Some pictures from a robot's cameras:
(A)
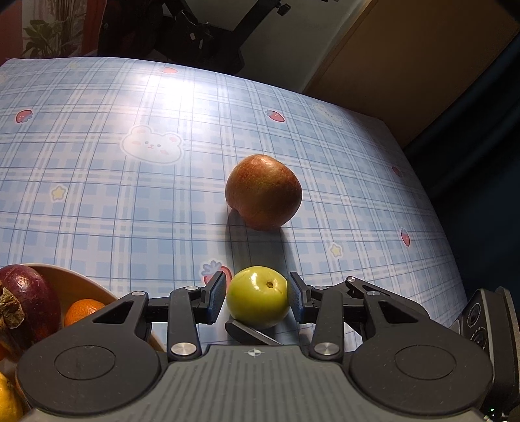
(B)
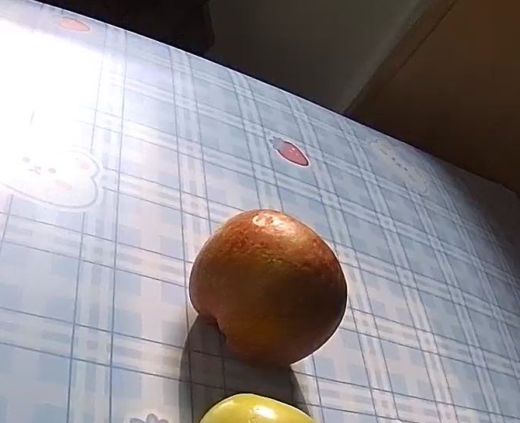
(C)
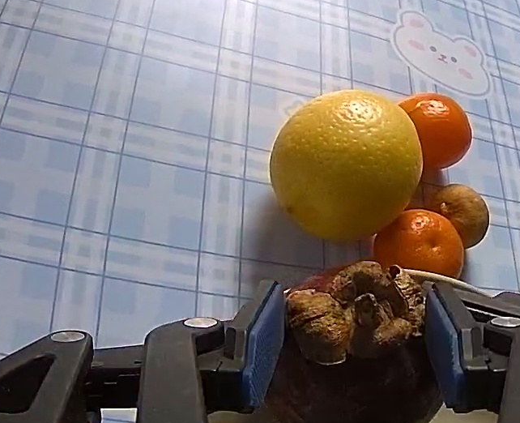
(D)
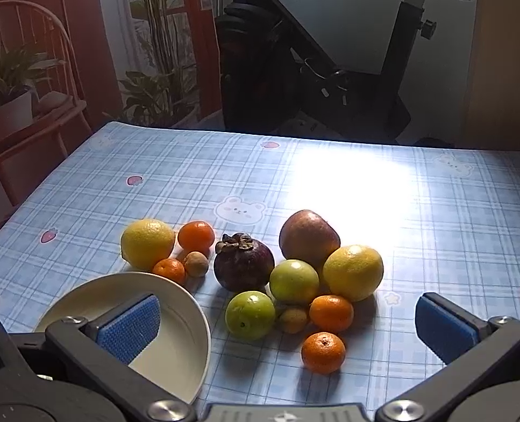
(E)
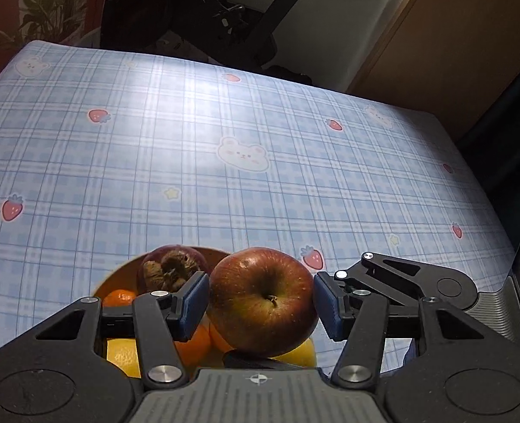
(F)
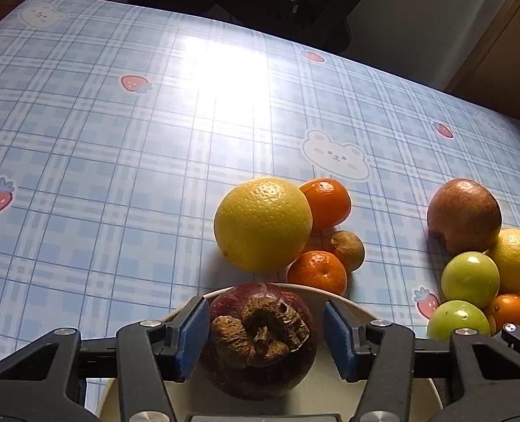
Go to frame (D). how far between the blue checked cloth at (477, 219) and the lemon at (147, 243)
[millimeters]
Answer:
396 mm
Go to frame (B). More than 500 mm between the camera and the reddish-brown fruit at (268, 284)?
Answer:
no
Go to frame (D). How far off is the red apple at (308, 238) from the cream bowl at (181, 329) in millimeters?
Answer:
153 mm
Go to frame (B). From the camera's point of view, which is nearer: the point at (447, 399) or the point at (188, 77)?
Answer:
the point at (447, 399)
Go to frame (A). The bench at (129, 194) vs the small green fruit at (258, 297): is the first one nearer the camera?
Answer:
no
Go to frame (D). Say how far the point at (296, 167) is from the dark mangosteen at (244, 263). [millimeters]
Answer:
238 mm
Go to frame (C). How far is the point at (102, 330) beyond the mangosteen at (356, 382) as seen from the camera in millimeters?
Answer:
54 mm
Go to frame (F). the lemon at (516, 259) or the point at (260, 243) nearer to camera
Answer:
the point at (260, 243)
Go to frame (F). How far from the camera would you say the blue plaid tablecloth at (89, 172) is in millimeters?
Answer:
252 mm
